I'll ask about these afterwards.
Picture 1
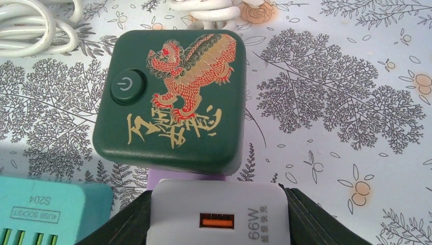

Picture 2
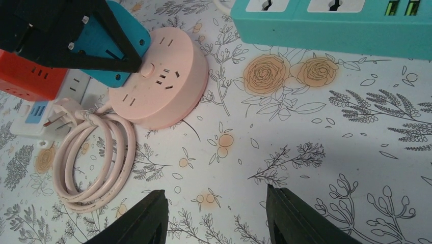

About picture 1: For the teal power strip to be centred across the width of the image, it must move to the right.
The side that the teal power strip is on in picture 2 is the right.
